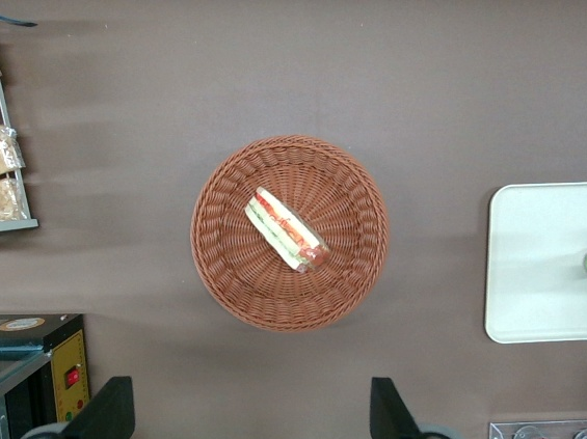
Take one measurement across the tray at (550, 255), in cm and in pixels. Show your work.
Physical size ~ 25.3 cm
Endpoints: (550, 184), (550, 340)
Apparent size = 340 - 184 = 156 px
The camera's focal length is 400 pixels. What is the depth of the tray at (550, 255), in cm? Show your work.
Depth = focal length * physical size / apparent size = 400 * 25.3 / 156 = 64.9 cm
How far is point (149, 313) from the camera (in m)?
0.640
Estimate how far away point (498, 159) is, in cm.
60.9
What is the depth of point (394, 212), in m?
0.623
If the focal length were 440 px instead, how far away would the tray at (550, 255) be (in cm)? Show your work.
Depth = focal length * physical size / apparent size = 440 * 25.3 / 156 = 71.4 cm
